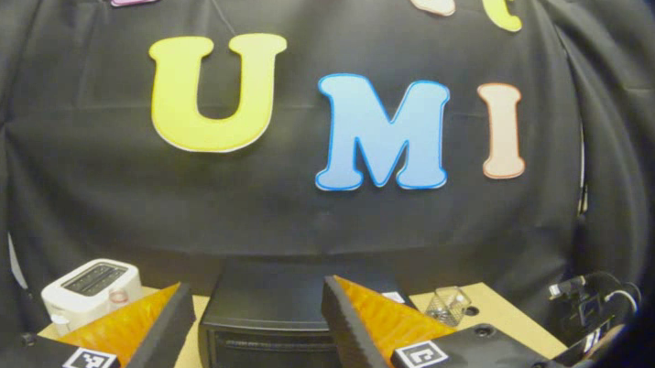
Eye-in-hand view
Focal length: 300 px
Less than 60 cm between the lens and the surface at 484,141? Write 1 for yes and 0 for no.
0
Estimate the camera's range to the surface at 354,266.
roughly 60.1 cm
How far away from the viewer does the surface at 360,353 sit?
roughly 8.7 cm
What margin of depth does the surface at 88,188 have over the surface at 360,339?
roughly 50.2 cm
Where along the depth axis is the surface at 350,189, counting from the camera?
roughly 73.2 cm
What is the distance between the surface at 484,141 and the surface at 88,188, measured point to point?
roughly 113.5 cm
